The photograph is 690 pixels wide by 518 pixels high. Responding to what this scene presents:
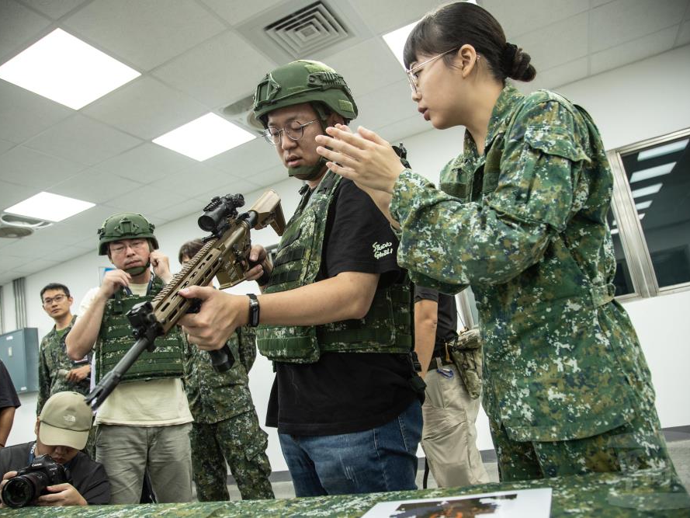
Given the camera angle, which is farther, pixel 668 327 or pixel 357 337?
pixel 668 327

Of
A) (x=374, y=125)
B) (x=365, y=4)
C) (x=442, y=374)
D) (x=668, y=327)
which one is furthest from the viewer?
(x=374, y=125)

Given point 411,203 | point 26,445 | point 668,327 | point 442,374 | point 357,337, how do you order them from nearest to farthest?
point 411,203
point 357,337
point 26,445
point 442,374
point 668,327

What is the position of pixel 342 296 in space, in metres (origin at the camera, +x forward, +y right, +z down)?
(1.12, -0.01, 0.08)

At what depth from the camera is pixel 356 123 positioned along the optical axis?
5.35 metres

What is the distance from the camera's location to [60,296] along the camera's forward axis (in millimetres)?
4465

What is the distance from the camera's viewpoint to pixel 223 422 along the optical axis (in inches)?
120

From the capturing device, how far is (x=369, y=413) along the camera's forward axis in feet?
3.69

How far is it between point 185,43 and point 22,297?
678 centimetres

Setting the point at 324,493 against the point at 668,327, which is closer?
the point at 324,493

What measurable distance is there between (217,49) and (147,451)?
281 cm

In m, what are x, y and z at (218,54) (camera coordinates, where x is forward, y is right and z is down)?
(3.78, -0.95, -1.53)

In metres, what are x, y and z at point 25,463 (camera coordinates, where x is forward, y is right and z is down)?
(2.12, -1.37, 0.87)

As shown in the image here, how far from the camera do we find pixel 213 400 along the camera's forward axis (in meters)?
3.06

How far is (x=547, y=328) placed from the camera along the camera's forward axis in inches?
33.6

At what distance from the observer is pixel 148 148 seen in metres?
4.99

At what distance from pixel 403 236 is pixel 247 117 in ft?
13.8

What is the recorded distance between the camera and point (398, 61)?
4251 millimetres

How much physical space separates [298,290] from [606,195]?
0.63 metres

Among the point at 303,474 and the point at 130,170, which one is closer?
the point at 303,474

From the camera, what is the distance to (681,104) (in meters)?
4.58

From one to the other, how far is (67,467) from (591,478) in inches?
81.6

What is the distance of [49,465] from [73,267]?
7.06m
